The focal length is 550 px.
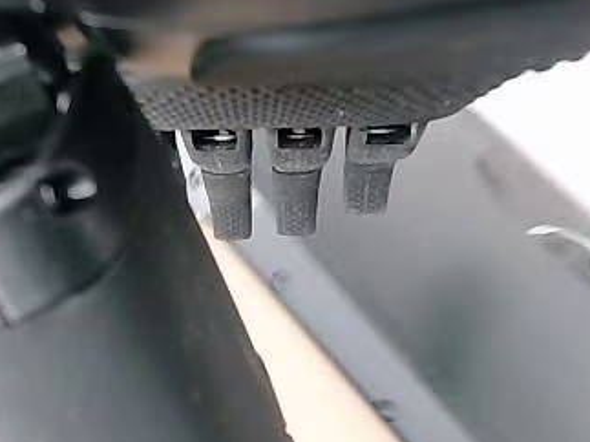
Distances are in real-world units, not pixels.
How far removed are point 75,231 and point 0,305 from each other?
1.0cm

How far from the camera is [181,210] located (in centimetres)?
6.5

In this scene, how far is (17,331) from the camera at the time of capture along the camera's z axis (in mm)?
50

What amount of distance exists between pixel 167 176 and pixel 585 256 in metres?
0.589

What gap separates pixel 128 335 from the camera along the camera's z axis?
0.056 meters

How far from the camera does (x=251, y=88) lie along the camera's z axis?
6.9 cm

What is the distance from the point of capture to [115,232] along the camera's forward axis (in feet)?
0.176

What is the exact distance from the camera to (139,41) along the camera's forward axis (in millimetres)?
54

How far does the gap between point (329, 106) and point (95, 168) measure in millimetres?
39

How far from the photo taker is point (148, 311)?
57 millimetres

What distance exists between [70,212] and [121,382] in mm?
19

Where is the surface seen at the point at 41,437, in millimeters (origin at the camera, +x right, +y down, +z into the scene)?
(-27, 23, 55)

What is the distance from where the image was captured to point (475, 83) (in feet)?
0.234

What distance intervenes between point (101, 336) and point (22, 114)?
0.023m

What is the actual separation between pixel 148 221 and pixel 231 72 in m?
0.018

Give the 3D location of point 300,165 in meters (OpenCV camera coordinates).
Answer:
(0.001, -0.014, 0.146)

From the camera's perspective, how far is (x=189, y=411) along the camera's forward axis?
61 millimetres

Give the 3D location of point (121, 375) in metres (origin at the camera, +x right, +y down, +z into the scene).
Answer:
(-0.019, 0.016, 0.056)
